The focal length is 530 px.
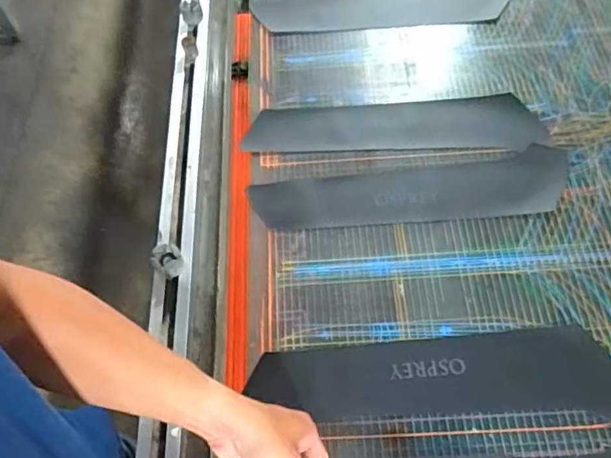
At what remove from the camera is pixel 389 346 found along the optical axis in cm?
68.4

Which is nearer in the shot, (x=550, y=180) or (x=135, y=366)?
(x=135, y=366)

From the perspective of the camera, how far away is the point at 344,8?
0.968 m

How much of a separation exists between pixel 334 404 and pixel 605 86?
2.174 ft

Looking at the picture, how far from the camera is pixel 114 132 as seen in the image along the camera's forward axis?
201.3 centimetres

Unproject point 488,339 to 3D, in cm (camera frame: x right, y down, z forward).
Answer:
(23.5, 14.1, 67.8)

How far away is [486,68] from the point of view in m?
0.888

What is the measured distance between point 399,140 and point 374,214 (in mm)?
141

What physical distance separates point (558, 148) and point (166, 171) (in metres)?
0.602

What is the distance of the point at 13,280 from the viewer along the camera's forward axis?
0.431 m

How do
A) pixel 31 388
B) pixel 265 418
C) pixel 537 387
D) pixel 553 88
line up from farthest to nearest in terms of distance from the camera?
pixel 553 88, pixel 537 387, pixel 265 418, pixel 31 388

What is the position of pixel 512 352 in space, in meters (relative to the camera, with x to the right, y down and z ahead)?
(0.260, 0.155, 0.664)

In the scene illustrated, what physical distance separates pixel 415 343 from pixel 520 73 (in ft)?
1.662

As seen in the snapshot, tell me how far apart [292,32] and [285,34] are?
0.014 m

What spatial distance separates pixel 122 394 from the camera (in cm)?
47.1

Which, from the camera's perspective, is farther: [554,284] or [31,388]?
[554,284]

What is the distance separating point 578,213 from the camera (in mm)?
753

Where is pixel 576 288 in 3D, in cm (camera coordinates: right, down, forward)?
(36.0, 8.0, 70.3)

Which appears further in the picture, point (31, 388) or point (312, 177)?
point (312, 177)

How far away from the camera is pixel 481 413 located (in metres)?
0.636

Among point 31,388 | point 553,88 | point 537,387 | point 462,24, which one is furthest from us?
point 462,24

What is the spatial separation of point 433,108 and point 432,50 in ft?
0.422

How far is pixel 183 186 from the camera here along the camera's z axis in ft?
2.609
